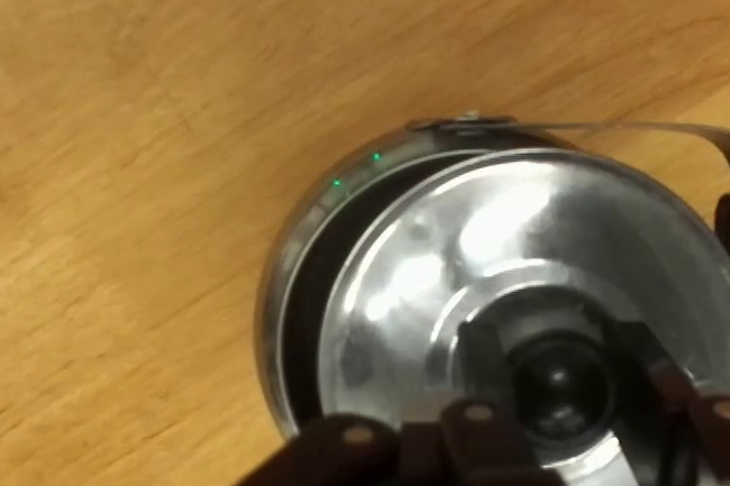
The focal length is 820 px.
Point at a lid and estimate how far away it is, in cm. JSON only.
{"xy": [537, 221], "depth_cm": 17.4}
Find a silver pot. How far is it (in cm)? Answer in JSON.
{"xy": [473, 221], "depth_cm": 17.5}
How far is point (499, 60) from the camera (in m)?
0.260
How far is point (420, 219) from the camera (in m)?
0.175
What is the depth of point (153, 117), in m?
0.258
